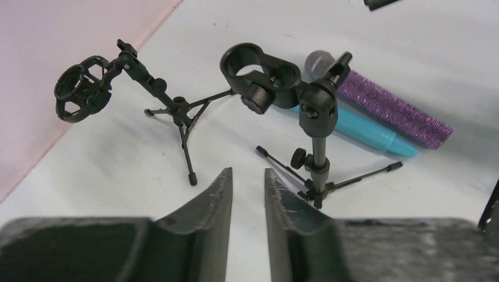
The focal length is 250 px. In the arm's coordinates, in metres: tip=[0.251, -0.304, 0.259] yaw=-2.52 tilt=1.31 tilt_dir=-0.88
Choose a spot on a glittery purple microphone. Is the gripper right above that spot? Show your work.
Glittery purple microphone: pixel (421, 126)
Where the gripper would land: (292, 223)
Gap right in the image ≈ 0.192 m
Gap up in the image ≈ 0.118 m
Image right, in the arm's axes = (cos(yaw), sin(yaw)) = (cos(-2.52), sin(-2.52)) = (-0.813, -0.582)
Image up, in the arm's axes = (-sin(yaw), cos(yaw)) = (0.582, -0.813)
Move = gap right × image right + gap up × image up = 0.192 × (-0.813, -0.582) + 0.118 × (0.582, -0.813) = (-0.087, -0.208) m
Goal = tip + move = (0.251, -0.304) + (-0.087, -0.208) = (0.164, -0.512) m
Length of the move = √((-0.087)² + (-0.208)²) = 0.225 m
Lined up (within 0.02 m)? 0.225 ≥ 0.02, so no
